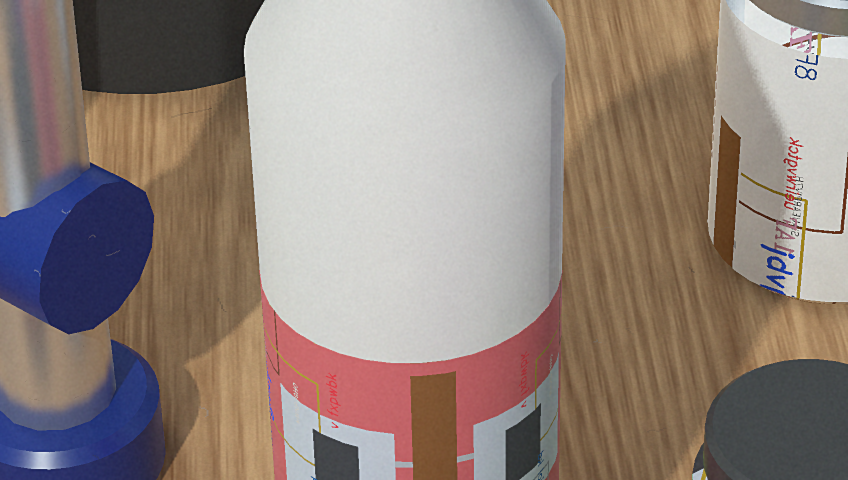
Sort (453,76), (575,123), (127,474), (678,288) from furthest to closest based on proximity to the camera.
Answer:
1. (575,123)
2. (678,288)
3. (127,474)
4. (453,76)

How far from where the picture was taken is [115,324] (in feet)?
3.346

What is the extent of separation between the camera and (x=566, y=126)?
1.112 m

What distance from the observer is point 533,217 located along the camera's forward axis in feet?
2.472

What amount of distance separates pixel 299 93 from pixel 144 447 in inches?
9.61

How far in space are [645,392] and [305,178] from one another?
11.11 inches

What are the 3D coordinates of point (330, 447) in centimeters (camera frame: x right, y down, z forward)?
(-2.7, 6.0, 79.4)

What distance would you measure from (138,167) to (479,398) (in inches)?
13.81

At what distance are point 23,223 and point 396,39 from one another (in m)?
0.198

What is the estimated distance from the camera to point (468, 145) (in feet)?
2.367

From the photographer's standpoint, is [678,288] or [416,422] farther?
[678,288]

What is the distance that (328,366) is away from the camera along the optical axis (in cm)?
77.4

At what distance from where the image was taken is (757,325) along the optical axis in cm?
101.3

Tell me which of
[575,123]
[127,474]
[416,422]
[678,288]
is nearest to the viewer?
[416,422]

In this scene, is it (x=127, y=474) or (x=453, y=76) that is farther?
(x=127, y=474)

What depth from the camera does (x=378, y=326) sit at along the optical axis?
757 mm

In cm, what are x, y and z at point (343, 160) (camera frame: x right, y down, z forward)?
(-2.1, -2.1, 72.4)

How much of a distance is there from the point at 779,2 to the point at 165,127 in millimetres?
286

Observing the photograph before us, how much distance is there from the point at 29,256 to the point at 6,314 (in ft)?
0.134

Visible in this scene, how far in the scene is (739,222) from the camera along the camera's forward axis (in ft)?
3.324

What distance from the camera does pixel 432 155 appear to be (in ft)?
2.362

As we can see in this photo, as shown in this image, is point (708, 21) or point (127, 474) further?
point (708, 21)

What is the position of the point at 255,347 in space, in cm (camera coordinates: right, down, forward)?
(-6.2, 4.0, 100.8)
